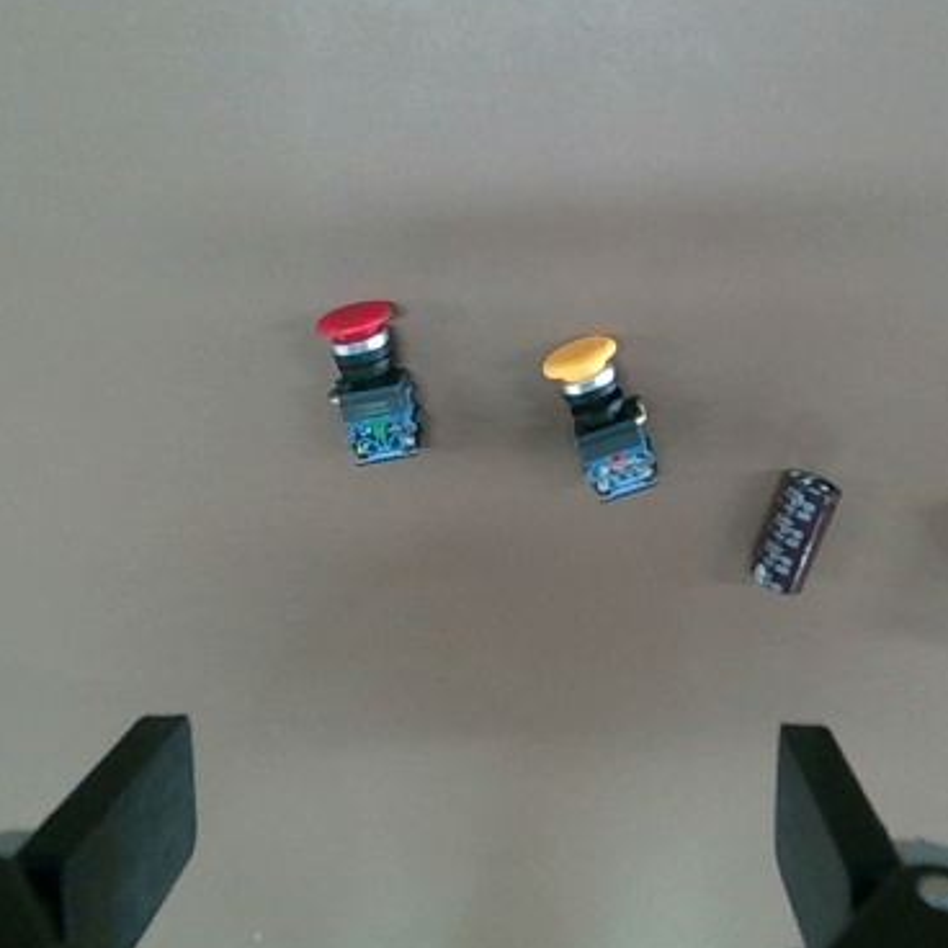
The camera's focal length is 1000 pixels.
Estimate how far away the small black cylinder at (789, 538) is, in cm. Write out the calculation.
Real size: about 6.6 cm
Endpoints: (770, 587), (815, 475)
Size in the image = sqrt((815 - 770)^2 + (587 - 475)^2) = 121 px
Depth = focal length * real size / size in the image = 1000 * 6.6 / 121 = 54.5 cm
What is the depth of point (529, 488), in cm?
54.4
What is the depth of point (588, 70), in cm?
47.7
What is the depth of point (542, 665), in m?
0.577
